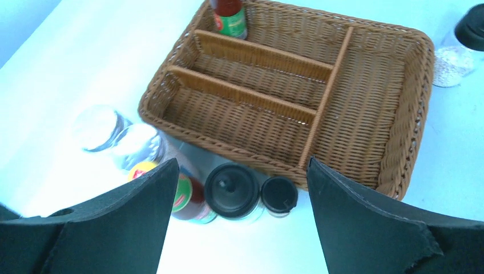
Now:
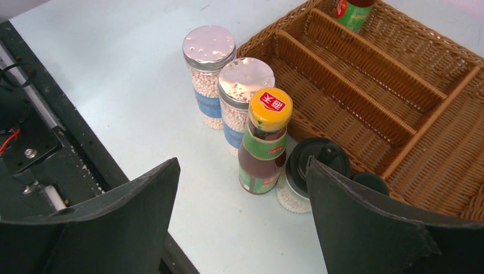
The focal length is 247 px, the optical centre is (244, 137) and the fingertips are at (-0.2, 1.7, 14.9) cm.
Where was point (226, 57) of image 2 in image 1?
[112, 133]
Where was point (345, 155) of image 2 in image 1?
[249, 171]
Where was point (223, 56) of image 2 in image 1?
[109, 134]
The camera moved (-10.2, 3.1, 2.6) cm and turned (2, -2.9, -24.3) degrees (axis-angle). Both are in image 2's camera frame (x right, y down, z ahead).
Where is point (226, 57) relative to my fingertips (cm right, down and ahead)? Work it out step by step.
Same point in image 1: (112, 133)
Lens distortion: small
Corrected for the turn = (112, 133) rotated by (-2, 2.9, 24.3) degrees = (139, 91)
Disparity in x = 139 - 226 = -87 px
Pixels from centre = 139 - 244 = -105 px
Depth = (focal length × move right - pixels from centre × move ahead) / disparity = (247 × (-10.2) - (-105) × 2.6) / (-87) = (-2519.4 - (-273)) / (-87) = -2246.4 / (-87) = 25.8 cm
Right of the camera = (x - centre x) × depth / focal length = (226 - 244) × 25.8 / 247 = -1.9 cm
Down from the camera = (y - centre y) × depth / focal length = (57 - 137) × 25.8 / 247 = -8.4 cm
Offset = (right, down, depth) - fingertips = (-1.9, -8.4, 25.8) - (-0.2, 1.7, 14.9) = (-1.7, -10.1, 10.9) cm
Between the fingers? no
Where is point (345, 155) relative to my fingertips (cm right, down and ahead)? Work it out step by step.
Same point in image 1: (249, 171)
Lens distortion: small
Corrected for the turn = (249, 171) rotated by (-2, 2.9, 24.3) degrees = (245, 181)
Disparity in x = 245 - 345 = -100 px
Pixels from centre = 245 - 244 = 1 px
Depth = (focal length × move right - pixels from centre × move ahead) / disparity = (247 × (-10.2) - 1 × 2.6) / (-100) = (-2519.4 - 2.6) / (-100) = -2522 / (-100) = 25.2 cm
Right of the camera = (x - centre x) × depth / focal length = (345 - 244) × 25.2 / 247 = 10.3 cm
Down from the camera = (y - centre y) × depth / focal length = (155 - 137) × 25.2 / 247 = 1.8 cm
Offset = (right, down, depth) - fingertips = (10.3, 1.8, 25.2) - (-0.2, 1.7, 14.9) = (10.5, 0.1, 10.3) cm
Between the fingers? no
